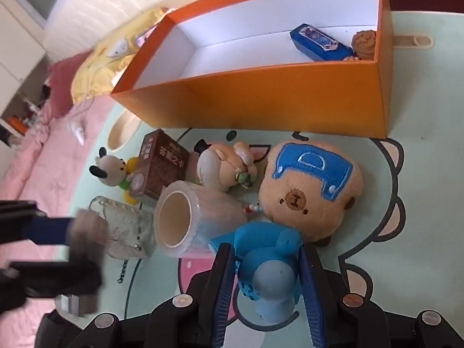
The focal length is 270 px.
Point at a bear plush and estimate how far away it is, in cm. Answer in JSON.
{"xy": [312, 184], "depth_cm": 12.8}
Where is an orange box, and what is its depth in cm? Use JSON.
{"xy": [221, 62], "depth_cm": 26.0}
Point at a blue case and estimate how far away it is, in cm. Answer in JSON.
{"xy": [312, 41], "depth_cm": 18.3}
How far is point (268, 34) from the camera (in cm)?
24.8
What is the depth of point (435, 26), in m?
0.17
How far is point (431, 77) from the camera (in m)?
0.15
